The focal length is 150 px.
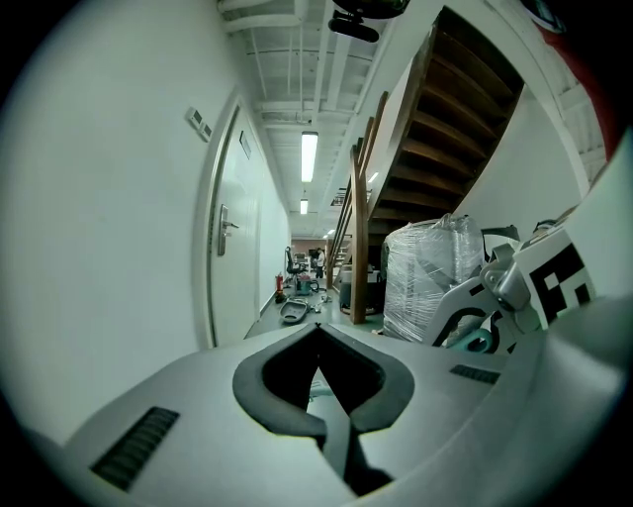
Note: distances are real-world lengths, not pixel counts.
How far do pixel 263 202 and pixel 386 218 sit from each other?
1.754m

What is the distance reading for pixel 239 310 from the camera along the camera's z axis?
1452 millimetres

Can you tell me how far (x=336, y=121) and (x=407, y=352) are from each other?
8.126ft

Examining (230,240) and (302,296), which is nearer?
(230,240)

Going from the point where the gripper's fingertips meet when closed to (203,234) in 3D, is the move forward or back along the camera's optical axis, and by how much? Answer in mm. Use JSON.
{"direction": "forward", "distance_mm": 726}

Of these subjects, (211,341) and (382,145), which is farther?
(382,145)

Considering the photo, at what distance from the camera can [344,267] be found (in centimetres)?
227.3

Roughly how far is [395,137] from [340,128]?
992 mm

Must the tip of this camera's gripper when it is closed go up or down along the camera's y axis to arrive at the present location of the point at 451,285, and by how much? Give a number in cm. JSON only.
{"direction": "down", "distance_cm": 19.0}

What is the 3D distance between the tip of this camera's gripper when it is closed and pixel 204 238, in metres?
1.061

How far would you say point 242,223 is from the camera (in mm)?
1493

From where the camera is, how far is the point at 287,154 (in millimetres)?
2407

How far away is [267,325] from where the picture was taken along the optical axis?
1.834 m

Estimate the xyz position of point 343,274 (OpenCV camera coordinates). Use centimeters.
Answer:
(39.8, 35.9, 217.9)

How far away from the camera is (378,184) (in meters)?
1.638

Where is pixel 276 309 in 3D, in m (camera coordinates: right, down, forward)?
(-0.667, 0.970, 2.317)

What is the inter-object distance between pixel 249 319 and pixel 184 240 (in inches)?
53.71

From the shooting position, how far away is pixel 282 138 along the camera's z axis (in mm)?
1997

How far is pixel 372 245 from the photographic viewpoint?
83.13 inches

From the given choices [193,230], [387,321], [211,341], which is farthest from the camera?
[387,321]

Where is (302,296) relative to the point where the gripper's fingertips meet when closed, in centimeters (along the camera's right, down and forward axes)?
(-28.6, 81.3, 262.1)

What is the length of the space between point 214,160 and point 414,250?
1.653m

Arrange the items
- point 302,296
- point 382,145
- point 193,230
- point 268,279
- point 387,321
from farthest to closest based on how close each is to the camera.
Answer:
point 302,296 > point 268,279 > point 382,145 > point 387,321 > point 193,230

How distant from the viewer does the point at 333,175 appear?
2.842 meters

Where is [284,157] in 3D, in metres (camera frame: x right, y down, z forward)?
(-0.604, -1.724, 2.478)

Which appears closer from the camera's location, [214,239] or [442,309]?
[442,309]

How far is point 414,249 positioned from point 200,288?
161.1 cm
